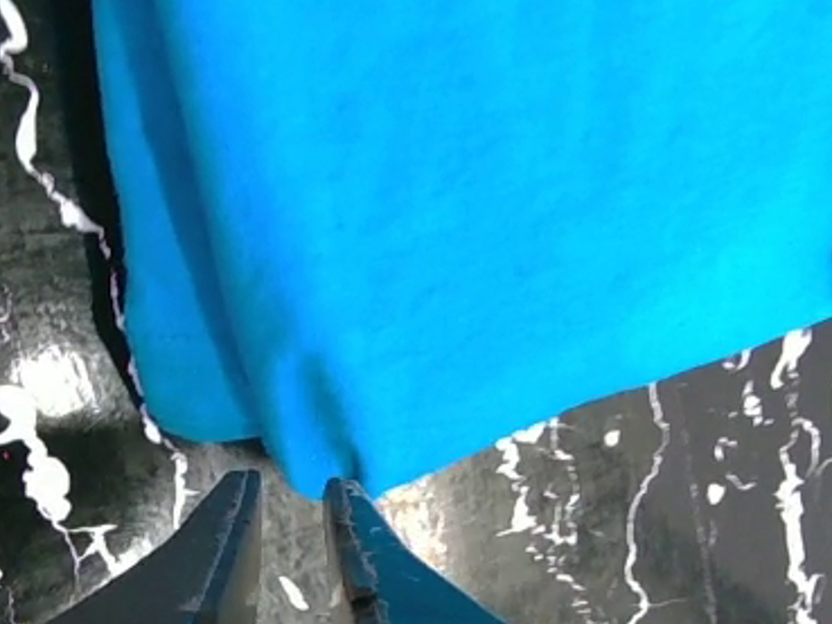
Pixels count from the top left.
With respect to the fingers, the blue cloth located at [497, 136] is located on the right.
Ignoring sideways offset, the blue cloth is ahead of the fingertips along the gripper's pointing direction by 0.071 m.
